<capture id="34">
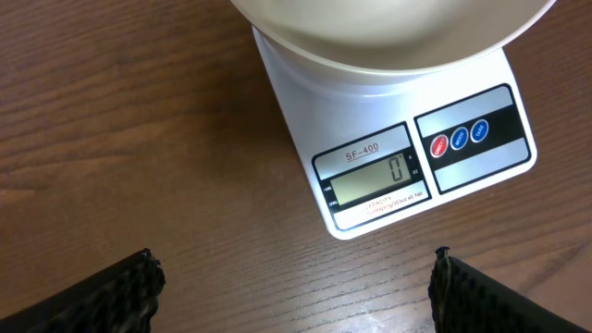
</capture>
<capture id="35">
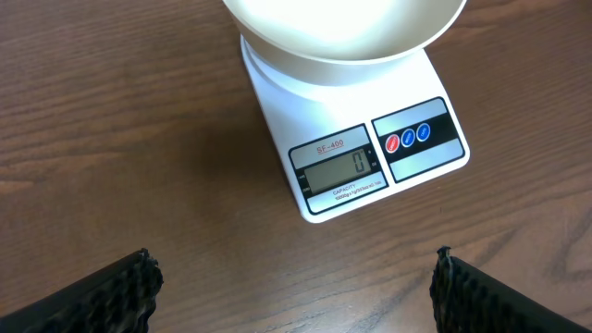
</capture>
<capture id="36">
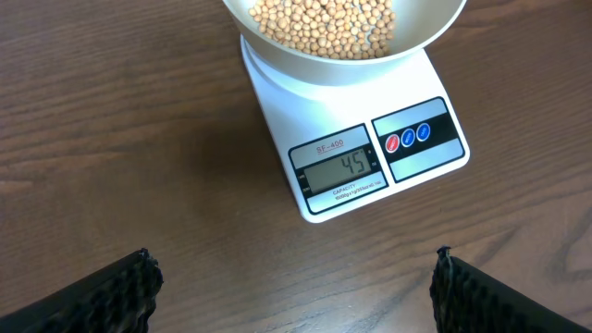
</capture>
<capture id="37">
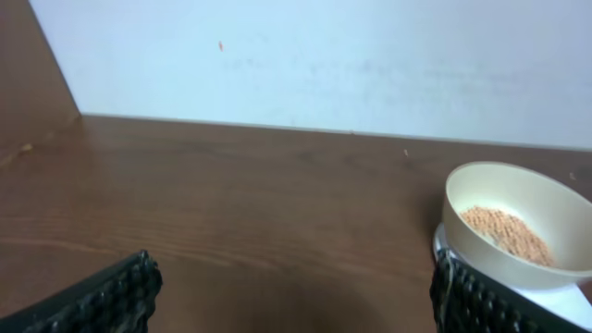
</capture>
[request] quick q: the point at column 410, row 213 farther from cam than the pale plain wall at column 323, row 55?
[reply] No
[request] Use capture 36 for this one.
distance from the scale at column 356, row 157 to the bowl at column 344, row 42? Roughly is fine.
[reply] Around 0.09 m
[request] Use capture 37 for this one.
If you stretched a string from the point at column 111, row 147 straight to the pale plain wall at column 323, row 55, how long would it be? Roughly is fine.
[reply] Around 0.44 m
